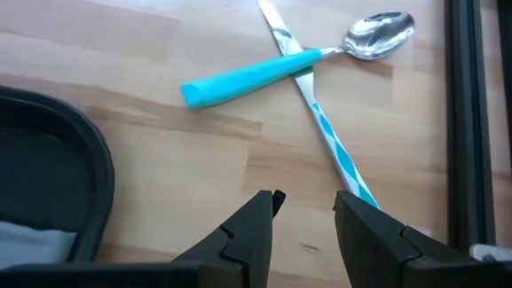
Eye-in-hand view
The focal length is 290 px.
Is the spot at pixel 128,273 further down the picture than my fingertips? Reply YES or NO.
YES.

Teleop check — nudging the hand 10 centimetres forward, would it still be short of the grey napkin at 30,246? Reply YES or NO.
NO.

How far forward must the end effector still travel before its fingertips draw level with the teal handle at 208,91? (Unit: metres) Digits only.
0.112

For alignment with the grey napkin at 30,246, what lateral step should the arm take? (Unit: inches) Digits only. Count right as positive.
-6.6

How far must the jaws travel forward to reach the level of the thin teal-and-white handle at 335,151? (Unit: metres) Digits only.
0.102

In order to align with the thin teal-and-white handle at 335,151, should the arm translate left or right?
right

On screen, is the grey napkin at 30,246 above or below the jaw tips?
Below.

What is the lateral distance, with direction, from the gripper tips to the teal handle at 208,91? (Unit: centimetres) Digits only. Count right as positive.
-6.3

